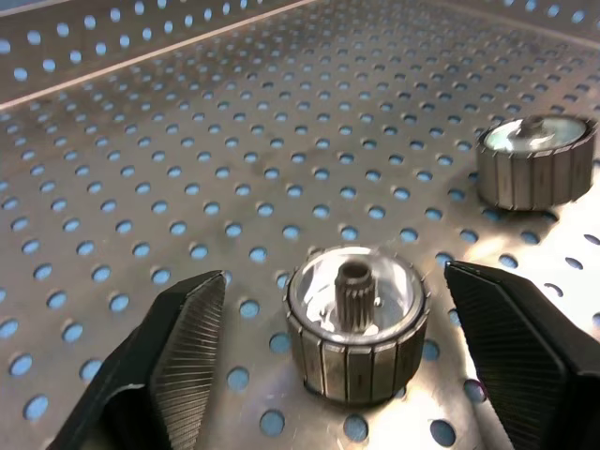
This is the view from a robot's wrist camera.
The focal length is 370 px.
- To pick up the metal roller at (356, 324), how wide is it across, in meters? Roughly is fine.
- 0.03 m
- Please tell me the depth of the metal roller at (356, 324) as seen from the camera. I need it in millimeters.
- 89 mm
